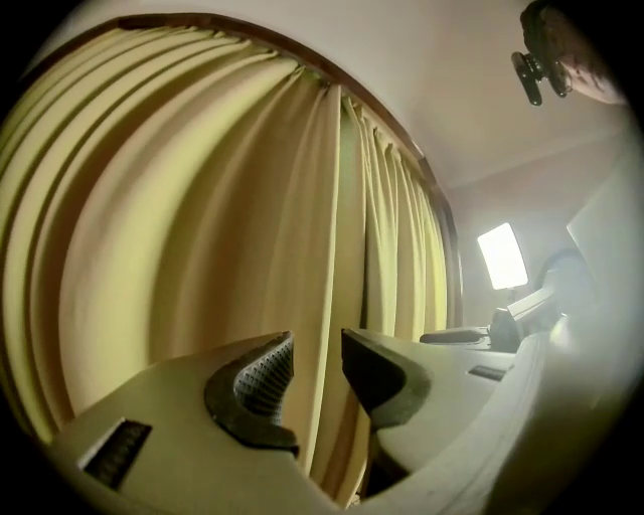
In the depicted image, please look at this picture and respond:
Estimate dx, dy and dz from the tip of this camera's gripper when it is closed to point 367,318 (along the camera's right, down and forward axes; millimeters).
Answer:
(133, 131, 311)

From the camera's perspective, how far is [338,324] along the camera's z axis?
13.75 inches

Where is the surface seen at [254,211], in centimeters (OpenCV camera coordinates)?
(-14.2, -9.6, 30.5)

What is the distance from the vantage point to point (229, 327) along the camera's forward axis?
24.8 cm

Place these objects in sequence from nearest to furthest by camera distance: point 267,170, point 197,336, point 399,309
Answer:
point 197,336 → point 267,170 → point 399,309

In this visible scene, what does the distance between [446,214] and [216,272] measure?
162.6cm

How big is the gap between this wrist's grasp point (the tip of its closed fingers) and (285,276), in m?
0.204

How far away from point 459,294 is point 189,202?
152.6 cm

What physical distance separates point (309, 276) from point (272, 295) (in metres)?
0.084

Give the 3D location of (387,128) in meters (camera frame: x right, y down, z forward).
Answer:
(0.414, -0.785, 0.720)

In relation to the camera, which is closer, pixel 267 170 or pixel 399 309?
pixel 267 170

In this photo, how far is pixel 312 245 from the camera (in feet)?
1.077

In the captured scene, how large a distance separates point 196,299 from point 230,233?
5.52 inches

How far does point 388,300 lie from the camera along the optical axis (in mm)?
486

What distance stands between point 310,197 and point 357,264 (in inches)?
8.33

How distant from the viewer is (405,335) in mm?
592

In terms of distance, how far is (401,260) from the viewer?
68.2 centimetres

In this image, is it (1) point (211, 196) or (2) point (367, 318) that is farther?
(2) point (367, 318)

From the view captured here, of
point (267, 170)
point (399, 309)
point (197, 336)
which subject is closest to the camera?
point (197, 336)

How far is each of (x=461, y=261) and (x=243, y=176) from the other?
1.489 metres

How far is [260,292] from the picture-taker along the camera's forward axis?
27.8 cm

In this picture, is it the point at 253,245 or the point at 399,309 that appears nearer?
the point at 253,245

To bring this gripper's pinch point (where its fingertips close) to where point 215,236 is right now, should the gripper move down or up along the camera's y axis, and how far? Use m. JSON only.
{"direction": "up", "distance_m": 0.091}

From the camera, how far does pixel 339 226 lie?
412 mm

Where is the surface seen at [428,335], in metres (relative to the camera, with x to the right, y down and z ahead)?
(0.176, 0.129, 0.201)

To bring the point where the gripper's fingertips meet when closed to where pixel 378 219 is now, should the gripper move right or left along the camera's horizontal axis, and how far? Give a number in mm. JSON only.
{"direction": "right", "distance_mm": 211}

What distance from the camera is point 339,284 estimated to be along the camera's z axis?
0.375m
